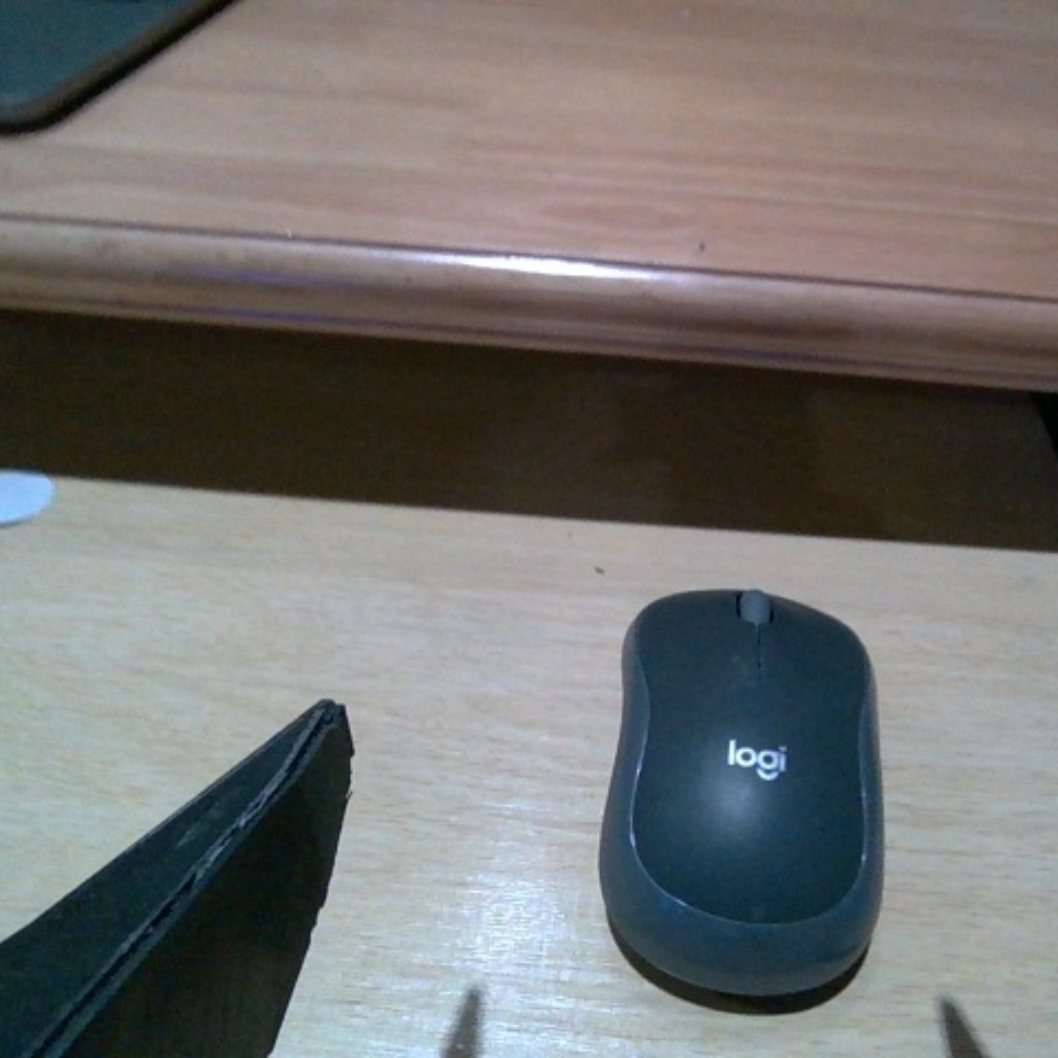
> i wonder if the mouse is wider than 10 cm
nope
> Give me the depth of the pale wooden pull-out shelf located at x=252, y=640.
about 22.5 cm
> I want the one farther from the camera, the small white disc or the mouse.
the small white disc
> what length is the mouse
about 8.8 cm
